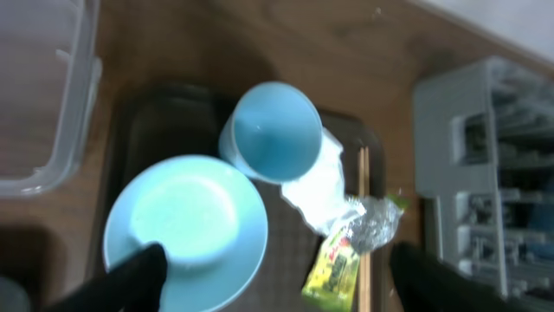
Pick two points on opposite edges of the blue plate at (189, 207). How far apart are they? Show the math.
Actual span ≈ 12.0 cm
Edges: (127, 186), (251, 279)
Apparent span = √((251 − 127)² + (279 − 186)²) = 155 px
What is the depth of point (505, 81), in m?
0.378
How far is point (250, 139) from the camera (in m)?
0.293
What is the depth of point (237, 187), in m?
0.248
